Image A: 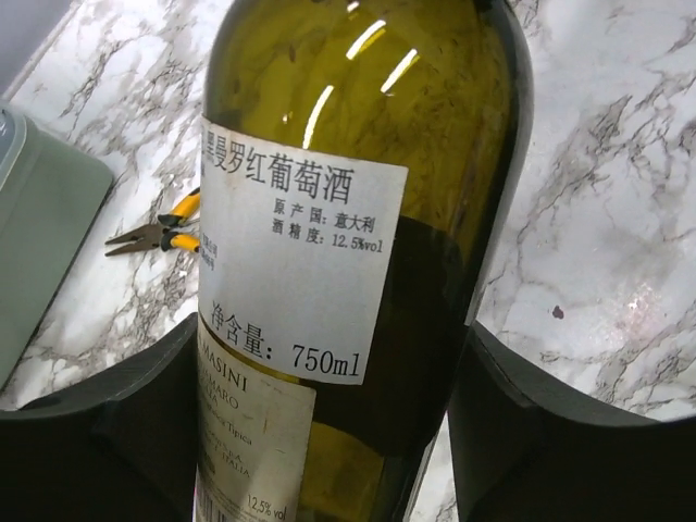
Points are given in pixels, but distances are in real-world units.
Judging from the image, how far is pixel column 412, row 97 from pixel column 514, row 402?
~5.6 cm.
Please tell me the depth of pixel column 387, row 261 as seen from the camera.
~8.0 cm.
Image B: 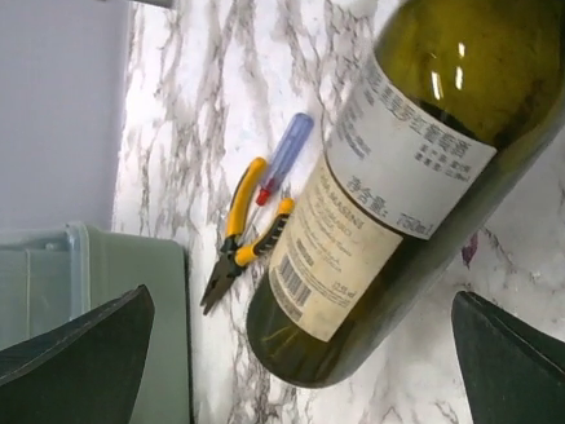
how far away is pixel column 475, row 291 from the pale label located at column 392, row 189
~14.6 cm.
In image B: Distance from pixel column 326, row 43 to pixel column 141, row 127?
~30.6 cm.
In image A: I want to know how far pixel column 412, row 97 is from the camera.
~7.3 cm.
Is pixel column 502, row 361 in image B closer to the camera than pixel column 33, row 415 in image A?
No.
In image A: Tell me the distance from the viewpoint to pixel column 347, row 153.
~7.4 cm.
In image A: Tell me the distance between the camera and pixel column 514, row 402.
~7.4 cm.
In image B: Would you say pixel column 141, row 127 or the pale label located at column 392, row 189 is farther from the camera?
Pixel column 141, row 127.
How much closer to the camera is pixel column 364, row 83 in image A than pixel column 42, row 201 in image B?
56.2 cm.
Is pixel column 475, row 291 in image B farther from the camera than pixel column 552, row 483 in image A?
Yes.
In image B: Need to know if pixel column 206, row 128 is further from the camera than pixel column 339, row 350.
Yes.
